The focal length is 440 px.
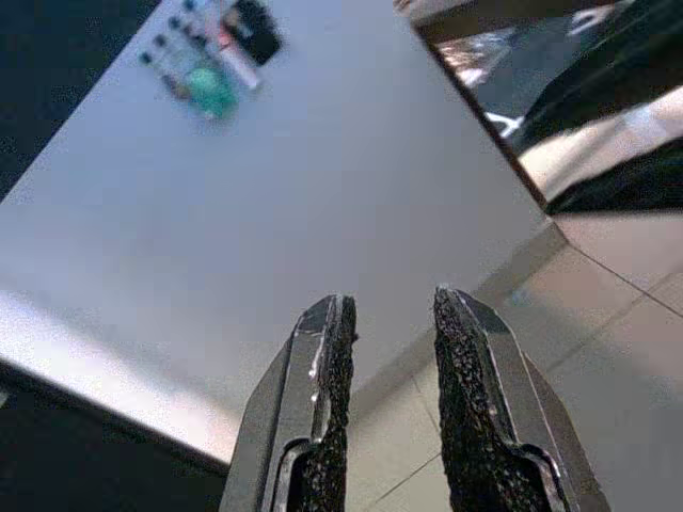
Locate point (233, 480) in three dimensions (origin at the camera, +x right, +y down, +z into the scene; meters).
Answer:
(-0.017, 0.035, 0.065)

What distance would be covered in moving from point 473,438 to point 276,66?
0.872 meters

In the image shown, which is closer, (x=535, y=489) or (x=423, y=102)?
(x=535, y=489)

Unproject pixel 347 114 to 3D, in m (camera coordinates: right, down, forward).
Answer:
(0.011, -0.288, 0.895)

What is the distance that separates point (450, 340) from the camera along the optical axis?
9.0 cm

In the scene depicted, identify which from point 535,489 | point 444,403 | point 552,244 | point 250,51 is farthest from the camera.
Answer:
point 552,244

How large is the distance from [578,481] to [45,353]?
1.027 m

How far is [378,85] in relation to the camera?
0.888m

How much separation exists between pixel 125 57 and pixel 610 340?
1104 millimetres

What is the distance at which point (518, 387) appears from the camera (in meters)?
0.073

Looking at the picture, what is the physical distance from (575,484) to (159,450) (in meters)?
0.979

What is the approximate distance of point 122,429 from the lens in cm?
85.0

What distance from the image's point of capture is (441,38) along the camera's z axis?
0.879 m

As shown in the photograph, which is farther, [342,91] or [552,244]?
[552,244]

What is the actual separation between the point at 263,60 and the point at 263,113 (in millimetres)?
98

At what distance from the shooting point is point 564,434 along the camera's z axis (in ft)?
0.220

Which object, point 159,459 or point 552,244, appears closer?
point 159,459

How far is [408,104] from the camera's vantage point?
911 millimetres

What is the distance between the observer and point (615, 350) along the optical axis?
0.879 meters

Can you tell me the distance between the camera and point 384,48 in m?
0.868

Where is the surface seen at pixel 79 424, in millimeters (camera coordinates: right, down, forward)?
(-494, 323, 811)

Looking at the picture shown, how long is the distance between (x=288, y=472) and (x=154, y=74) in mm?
895

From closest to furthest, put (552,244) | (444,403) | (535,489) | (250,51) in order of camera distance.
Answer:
(535,489), (444,403), (250,51), (552,244)
